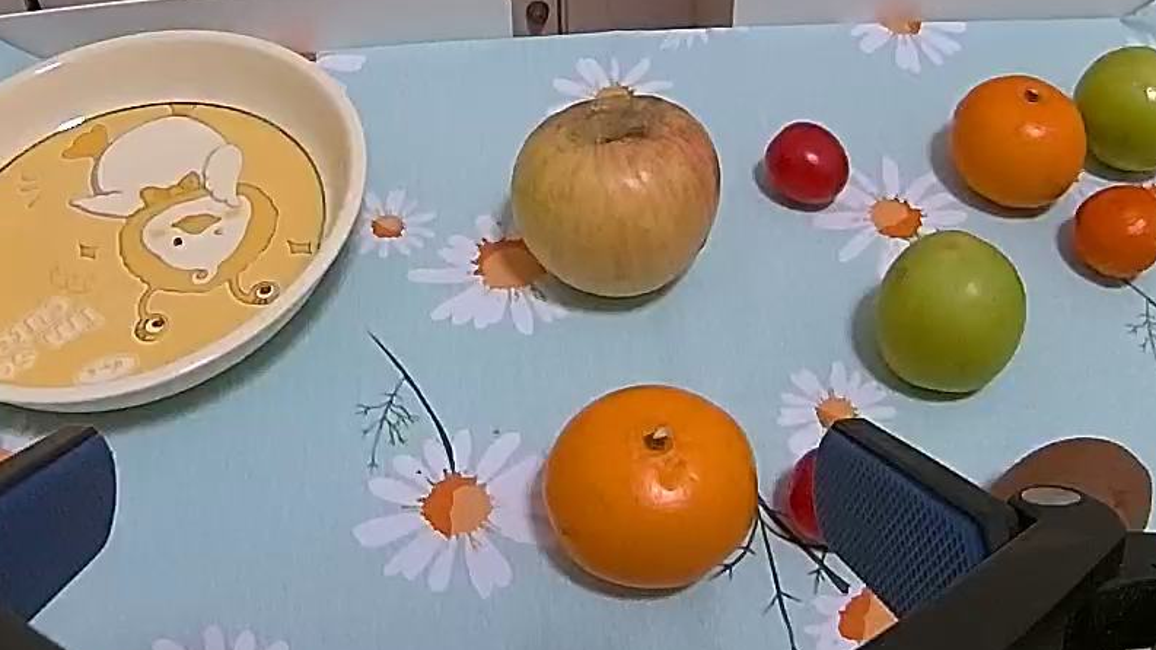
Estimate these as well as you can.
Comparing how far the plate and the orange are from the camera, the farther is the plate.
